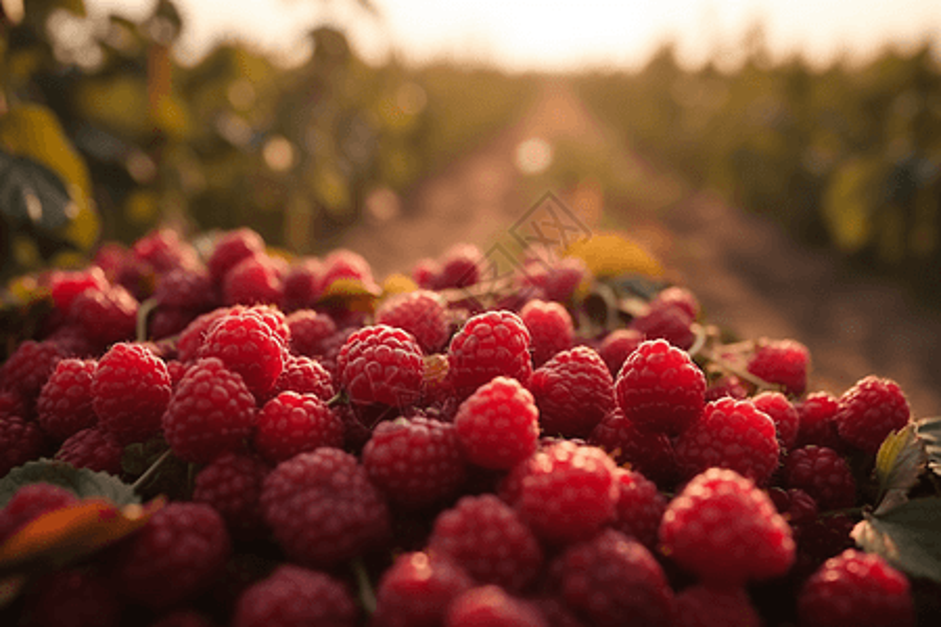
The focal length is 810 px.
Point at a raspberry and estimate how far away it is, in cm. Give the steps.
Position in the image: (726, 529)
Edge pixels: (668, 506), (793, 559)
Span in pixels = √((793 − 668)² + (559 − 506)²) = 136 px
Actual span ≈ 2.0 cm
Distance from the camera = focal length × actual span ÷ span in pixels = 810 × 2.0 ÷ 136 = 11.9 cm
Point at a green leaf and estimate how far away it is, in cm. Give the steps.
Position in the image: (898, 467)
Edge pixels: (885, 508), (912, 423)
Span in pixels = √((912 − 885)² + (508 − 423)²) = 89 px
Actual span ≈ 1.7 cm
Distance from the camera = focal length × actual span ÷ span in pixels = 810 × 1.7 ÷ 89 = 15.5 cm
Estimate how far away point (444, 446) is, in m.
0.136
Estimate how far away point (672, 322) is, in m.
0.200
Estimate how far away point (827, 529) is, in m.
0.149
